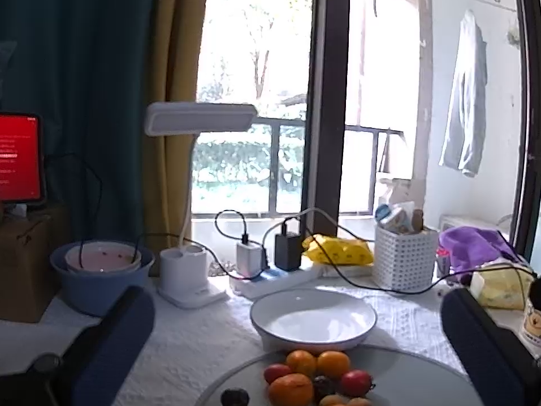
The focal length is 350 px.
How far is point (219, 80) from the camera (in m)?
0.74
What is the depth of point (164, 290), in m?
0.54
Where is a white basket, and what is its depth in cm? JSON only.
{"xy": [402, 258], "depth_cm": 57.6}
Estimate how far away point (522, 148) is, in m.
1.04
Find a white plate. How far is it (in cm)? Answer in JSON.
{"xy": [308, 319], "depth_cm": 48.8}
